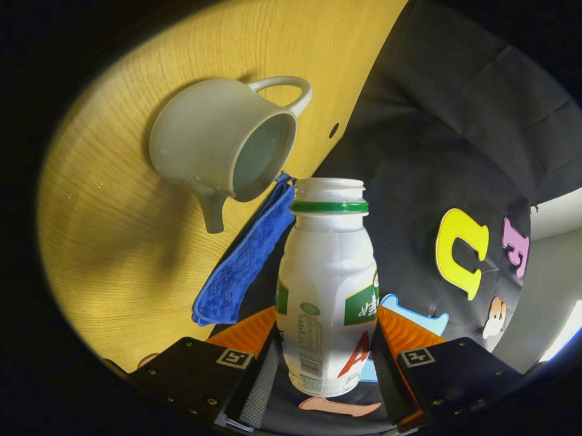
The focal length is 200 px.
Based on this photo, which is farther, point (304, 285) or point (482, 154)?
point (482, 154)

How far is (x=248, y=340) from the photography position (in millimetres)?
81

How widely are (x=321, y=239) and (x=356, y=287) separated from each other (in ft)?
0.093

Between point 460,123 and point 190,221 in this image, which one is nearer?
point 190,221

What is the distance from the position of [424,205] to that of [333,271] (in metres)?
0.592

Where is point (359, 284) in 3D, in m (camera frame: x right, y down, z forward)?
(0.028, 0.033, 0.074)

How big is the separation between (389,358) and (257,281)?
43.6 cm

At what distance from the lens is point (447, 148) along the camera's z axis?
53.0cm

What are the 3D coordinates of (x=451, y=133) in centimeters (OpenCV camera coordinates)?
(64.0, -41.8, 52.1)

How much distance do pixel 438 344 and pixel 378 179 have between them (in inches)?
22.70

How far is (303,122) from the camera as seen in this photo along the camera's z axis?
31.6 centimetres

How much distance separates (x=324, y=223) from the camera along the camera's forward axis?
0.080 metres

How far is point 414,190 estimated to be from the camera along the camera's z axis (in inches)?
20.68

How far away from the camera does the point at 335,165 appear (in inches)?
22.80

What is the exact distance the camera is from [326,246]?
7.9cm

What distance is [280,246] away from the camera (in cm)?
49.4

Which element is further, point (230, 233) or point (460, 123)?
point (460, 123)

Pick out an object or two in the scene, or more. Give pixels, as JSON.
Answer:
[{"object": "wooden table", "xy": [111, 254]}, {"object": "open white teapot", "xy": [224, 138]}, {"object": "white water bottle", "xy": [328, 284]}, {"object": "blue cloth", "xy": [245, 260]}]
